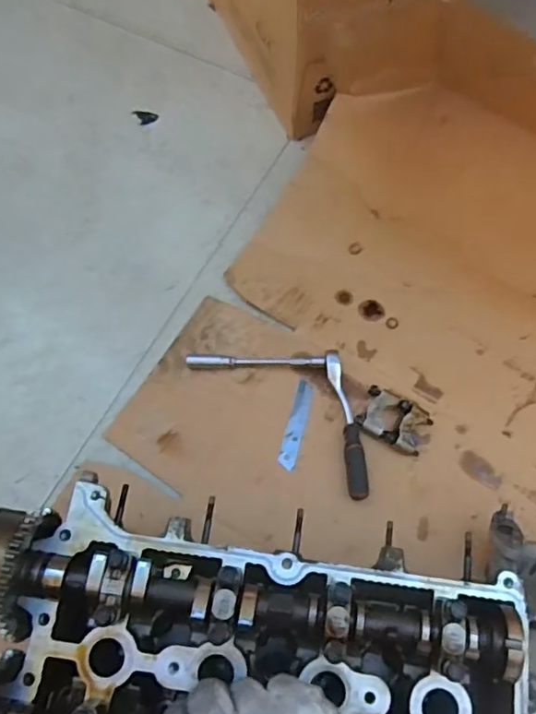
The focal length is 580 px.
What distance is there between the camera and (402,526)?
537 mm

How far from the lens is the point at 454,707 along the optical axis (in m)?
0.368

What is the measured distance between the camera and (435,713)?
0.368 m

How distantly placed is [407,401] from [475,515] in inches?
4.98

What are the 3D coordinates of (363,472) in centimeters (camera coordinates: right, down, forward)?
(9.1, 11.1, 54.3)

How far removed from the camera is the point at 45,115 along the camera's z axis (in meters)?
0.806

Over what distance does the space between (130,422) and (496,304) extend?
0.412 meters

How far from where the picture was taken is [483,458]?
1.846ft

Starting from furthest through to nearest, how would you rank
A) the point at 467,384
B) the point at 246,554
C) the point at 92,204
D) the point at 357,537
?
the point at 92,204, the point at 467,384, the point at 357,537, the point at 246,554

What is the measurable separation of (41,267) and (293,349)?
320 millimetres

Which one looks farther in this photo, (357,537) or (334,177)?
(334,177)

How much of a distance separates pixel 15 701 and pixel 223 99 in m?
0.701

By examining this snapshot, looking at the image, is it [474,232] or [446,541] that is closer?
[446,541]

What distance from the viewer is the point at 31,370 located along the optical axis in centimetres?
61.9

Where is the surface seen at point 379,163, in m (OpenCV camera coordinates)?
(0.131, -0.224, 0.686)

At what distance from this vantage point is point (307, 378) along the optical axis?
0.606m

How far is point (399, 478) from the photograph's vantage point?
554mm

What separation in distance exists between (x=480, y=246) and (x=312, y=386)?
0.254 meters

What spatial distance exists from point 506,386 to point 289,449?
23.4 centimetres

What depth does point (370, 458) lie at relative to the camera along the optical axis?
559 mm

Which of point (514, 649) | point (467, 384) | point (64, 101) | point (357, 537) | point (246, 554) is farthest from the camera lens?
point (64, 101)

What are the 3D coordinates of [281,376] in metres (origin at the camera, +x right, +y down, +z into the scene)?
(0.015, 0.022, 0.606)

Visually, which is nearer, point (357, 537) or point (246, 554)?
point (246, 554)
